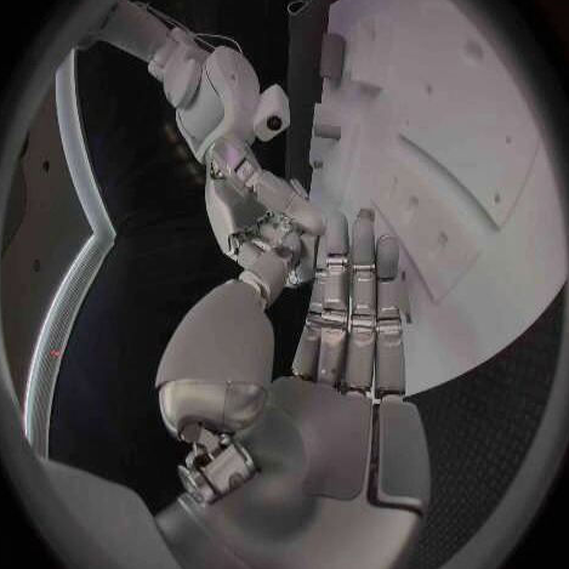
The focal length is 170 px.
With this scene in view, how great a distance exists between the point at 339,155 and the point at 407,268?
6.29 inches

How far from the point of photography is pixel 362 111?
0.485 ft

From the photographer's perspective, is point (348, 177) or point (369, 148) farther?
point (348, 177)

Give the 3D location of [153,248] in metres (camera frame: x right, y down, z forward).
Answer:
(-1.085, -0.241, 1.106)

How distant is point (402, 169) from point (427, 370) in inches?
6.06

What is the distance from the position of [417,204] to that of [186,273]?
1154 mm

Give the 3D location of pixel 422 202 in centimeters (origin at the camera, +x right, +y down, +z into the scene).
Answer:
(11.1, -5.3, 9.9)

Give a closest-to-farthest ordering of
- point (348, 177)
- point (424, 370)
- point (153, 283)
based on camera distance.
1. point (424, 370)
2. point (348, 177)
3. point (153, 283)

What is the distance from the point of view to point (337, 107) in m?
0.189

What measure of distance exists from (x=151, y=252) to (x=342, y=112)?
4.809 feet

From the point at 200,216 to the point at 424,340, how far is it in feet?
5.144

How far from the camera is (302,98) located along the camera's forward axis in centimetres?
32.0

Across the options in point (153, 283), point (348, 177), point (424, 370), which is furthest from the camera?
point (153, 283)

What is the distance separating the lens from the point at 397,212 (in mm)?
131

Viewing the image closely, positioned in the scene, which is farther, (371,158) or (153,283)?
(153,283)

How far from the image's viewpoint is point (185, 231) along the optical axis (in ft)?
3.973

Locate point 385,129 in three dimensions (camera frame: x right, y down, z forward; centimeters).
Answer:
(10.5, -13.0, 12.4)

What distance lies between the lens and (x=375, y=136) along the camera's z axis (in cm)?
14.1

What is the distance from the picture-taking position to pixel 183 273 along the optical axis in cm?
97.5

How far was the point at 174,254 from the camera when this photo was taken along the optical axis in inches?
42.10

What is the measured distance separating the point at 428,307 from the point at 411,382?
2.90 inches

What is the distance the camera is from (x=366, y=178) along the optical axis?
0.559ft

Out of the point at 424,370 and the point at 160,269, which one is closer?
the point at 424,370
